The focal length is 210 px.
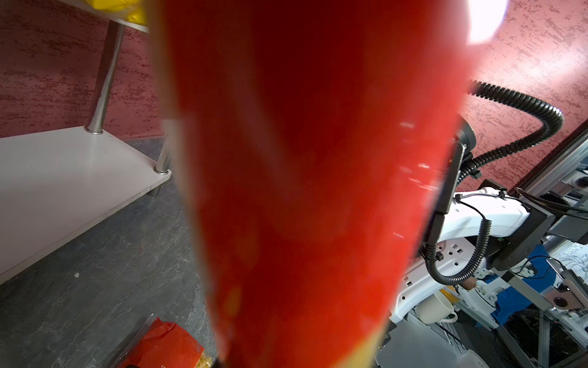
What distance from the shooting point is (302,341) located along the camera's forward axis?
0.091 metres

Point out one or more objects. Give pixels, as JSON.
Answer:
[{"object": "pack", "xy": [302, 160]}]

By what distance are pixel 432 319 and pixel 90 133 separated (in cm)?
110.3

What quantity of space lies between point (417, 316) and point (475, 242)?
22.41 inches

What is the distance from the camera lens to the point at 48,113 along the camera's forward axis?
1.415ft

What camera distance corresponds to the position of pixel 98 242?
1.174 feet

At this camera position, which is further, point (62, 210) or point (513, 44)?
point (513, 44)

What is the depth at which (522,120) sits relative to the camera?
21.43 inches

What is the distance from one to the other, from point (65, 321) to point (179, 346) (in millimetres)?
148

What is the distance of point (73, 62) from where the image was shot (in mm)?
419

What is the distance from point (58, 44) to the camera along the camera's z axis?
0.386 m

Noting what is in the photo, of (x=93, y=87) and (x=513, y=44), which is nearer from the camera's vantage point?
(x=93, y=87)

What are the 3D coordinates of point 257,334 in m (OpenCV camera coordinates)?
(-0.015, 0.064, 0.093)

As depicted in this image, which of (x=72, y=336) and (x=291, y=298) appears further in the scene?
(x=72, y=336)

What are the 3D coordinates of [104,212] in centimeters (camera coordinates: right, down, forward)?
(-30.4, 4.6, 33.5)

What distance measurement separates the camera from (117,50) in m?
0.401

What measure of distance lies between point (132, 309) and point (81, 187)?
20.6 centimetres

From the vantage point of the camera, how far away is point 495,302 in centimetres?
105.6
